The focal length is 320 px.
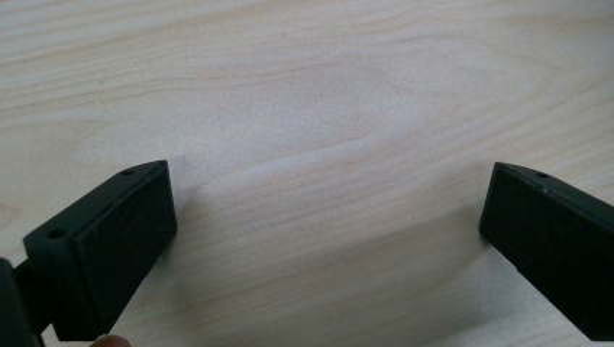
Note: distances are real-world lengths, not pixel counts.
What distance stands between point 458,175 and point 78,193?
122 mm

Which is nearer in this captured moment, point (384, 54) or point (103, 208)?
point (103, 208)

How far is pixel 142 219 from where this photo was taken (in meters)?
0.07

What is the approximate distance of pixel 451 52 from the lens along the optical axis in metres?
0.11

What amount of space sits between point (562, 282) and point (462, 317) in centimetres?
3.4

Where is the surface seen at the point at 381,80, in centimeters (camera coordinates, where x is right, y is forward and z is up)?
(2.6, 11.0, 3.3)

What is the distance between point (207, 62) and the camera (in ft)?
0.36

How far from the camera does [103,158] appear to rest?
102 millimetres

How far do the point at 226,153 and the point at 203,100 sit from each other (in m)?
0.02

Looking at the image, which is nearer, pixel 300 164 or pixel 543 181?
pixel 543 181

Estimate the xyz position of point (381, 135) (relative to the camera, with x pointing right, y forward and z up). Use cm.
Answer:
(2.5, 10.5, 1.3)

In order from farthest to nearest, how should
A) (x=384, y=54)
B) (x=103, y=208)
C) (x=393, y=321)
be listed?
(x=384, y=54), (x=393, y=321), (x=103, y=208)

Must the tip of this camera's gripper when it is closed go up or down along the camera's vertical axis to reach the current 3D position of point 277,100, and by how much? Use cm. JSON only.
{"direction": "up", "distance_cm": 2.7}

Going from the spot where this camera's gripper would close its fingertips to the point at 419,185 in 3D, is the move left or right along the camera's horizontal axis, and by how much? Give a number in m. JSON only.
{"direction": "right", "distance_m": 0.026}

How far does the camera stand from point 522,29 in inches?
4.54

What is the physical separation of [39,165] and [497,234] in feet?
0.46

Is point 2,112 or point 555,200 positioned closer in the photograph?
point 555,200

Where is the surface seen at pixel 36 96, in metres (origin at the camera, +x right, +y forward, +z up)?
(-0.092, 0.106, 0.027)

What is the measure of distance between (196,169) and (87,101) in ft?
0.15

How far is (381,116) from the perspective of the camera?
107 mm

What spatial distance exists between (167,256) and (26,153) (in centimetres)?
5.9

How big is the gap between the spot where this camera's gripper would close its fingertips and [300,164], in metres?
0.02

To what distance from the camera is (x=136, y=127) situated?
0.10 metres

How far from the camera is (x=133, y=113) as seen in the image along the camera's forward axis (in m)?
0.10

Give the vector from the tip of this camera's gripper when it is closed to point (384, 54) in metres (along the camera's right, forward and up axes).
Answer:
(0.018, 0.001, 0.045)

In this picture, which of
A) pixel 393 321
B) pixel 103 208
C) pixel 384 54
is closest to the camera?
pixel 103 208

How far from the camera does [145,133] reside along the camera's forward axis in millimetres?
104
